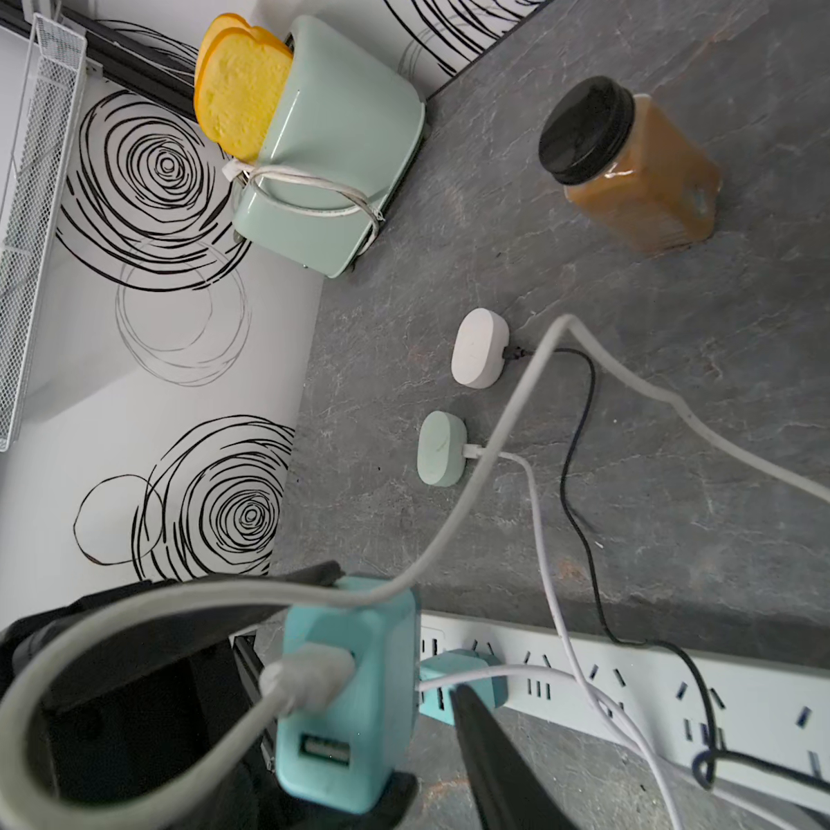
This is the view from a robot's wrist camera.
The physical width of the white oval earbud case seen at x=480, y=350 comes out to 1.8 inches.
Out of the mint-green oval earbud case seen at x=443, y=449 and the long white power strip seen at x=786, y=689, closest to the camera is the long white power strip.
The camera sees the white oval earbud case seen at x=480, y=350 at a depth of 15.3 inches.
